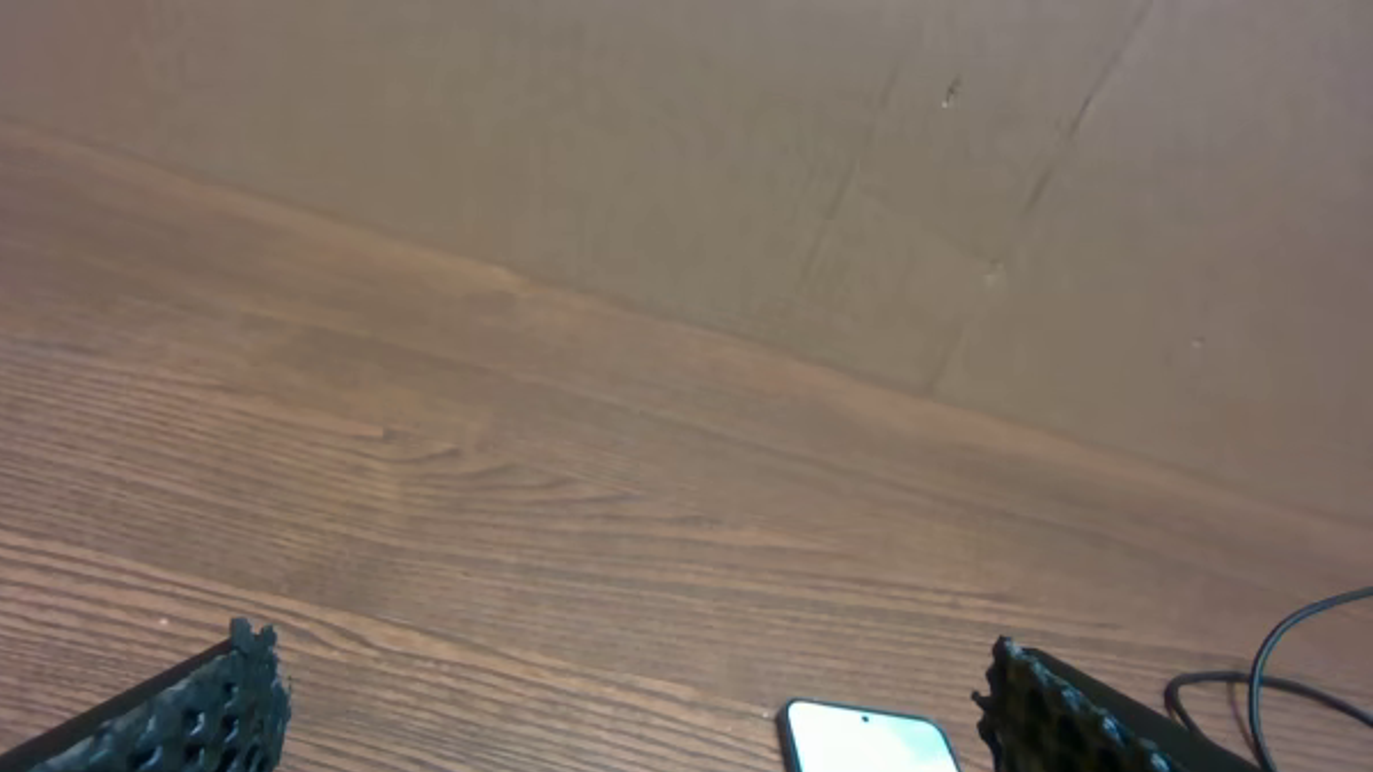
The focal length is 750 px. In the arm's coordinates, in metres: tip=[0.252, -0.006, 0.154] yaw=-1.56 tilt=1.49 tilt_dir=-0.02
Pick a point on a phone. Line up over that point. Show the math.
Phone: pixel (872, 757)
Where the gripper would land: below the picture
Gap right in the picture ≈ 0.150 m
Gap up in the picture ≈ 0.120 m
Picture right, in the arm's axes = (cos(yaw), sin(yaw)) = (cos(-1.56), sin(-1.56)) = (0.011, -1.000)
Picture up, in the arm's axes = (-sin(yaw), cos(yaw)) = (1.000, 0.011)
Move = gap right × picture right + gap up × picture up = 0.150 × (0.011, -1.000) + 0.120 × (1.000, 0.011) = (0.122, -0.149) m
Goal = tip + move = (0.252, -0.006) + (0.122, -0.149) = (0.374, -0.155) m
Length of the move = √(0.122² + (-0.149)²) = 0.193 m
Lined up already (within 0.02 m)? 0.193 ≥ 0.02, so no
